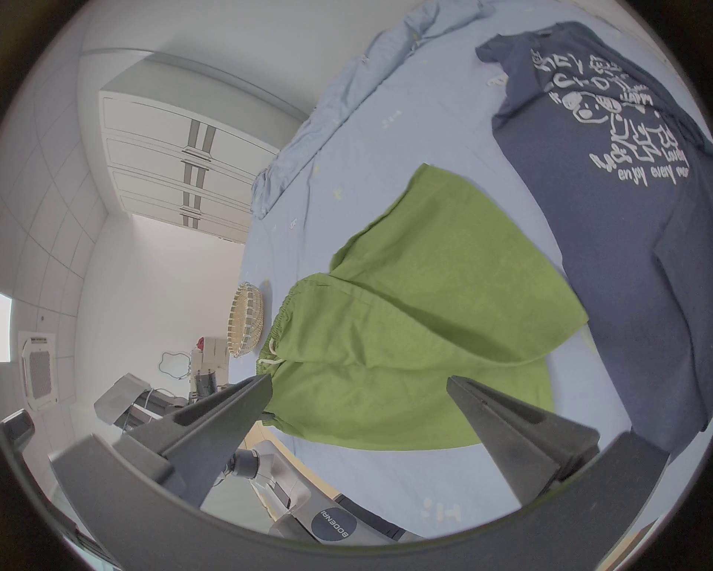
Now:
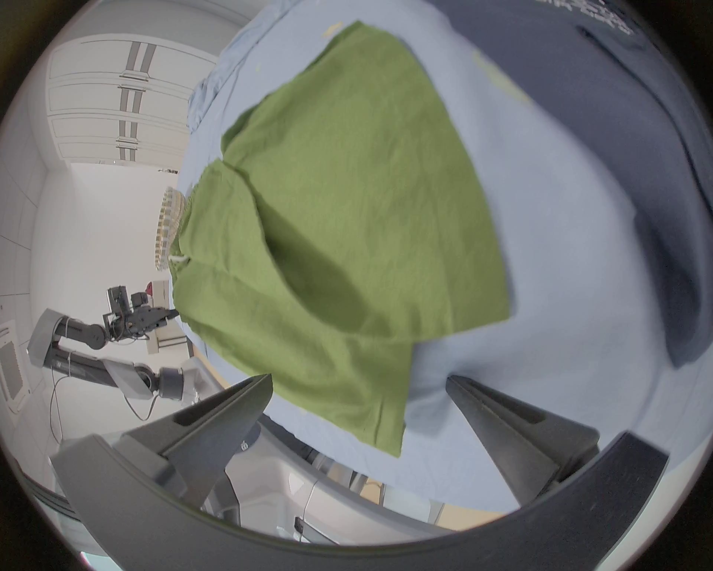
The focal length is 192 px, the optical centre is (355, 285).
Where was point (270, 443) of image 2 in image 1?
[365, 528]
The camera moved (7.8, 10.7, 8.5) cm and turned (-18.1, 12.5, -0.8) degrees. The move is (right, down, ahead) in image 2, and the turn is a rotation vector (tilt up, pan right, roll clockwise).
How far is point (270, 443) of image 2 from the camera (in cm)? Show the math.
In image 1: (365, 528)
Lens distortion: too large to triangulate
Depth by eye ≈ 20.7 cm
